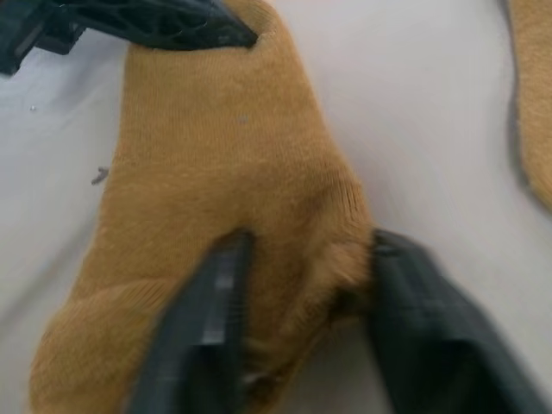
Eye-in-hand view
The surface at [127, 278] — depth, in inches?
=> ~3.6 in.
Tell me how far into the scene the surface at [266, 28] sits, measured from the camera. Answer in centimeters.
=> ~13.0 cm.
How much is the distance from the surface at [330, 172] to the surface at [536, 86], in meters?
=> ~0.090 m.
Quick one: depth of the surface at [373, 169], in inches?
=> ~4.3 in.
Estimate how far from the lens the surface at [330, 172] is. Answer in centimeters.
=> ~9.4 cm.
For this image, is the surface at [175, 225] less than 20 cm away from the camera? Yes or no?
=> Yes.
